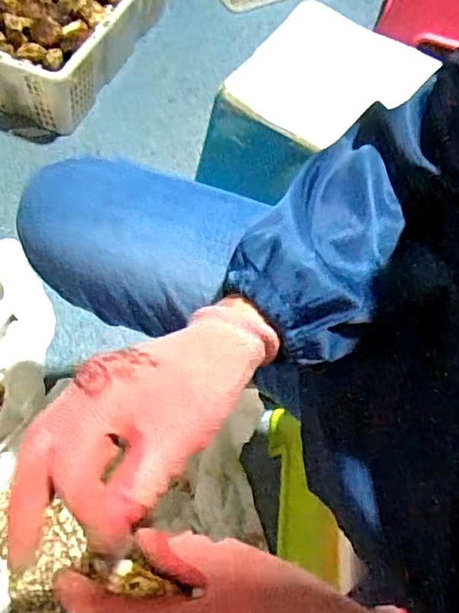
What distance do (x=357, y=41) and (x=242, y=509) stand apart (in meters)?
0.641

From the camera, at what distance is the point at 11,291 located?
0.827 meters

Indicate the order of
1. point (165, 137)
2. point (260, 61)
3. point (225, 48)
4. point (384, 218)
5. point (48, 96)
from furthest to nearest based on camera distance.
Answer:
point (225, 48), point (165, 137), point (48, 96), point (260, 61), point (384, 218)

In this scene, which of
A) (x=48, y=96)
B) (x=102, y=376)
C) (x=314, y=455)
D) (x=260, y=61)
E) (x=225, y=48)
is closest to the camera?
(x=102, y=376)

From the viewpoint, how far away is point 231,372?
0.316m

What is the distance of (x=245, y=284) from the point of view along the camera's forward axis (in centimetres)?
33.9

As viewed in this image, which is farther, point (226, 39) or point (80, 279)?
point (226, 39)

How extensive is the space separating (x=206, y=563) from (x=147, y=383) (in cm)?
9.3

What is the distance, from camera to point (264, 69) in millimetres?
758

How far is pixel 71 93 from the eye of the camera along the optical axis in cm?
98.5

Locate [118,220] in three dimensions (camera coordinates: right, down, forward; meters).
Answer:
(-0.085, -0.067, 0.443)

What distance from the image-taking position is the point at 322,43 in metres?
0.773

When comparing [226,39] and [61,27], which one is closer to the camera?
[61,27]

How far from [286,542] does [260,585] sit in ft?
0.998

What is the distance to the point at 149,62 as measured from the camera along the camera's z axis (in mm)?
1142

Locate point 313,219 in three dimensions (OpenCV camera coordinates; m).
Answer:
(0.053, -0.055, 0.368)

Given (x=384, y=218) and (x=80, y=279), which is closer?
(x=384, y=218)

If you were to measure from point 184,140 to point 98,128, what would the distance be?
159 mm

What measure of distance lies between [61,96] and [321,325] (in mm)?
816

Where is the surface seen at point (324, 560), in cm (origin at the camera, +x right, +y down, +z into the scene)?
(8.7, 23.3, 54.9)

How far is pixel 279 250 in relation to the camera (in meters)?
0.336

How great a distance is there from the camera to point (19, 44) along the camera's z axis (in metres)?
0.997

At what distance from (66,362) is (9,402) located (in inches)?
4.22
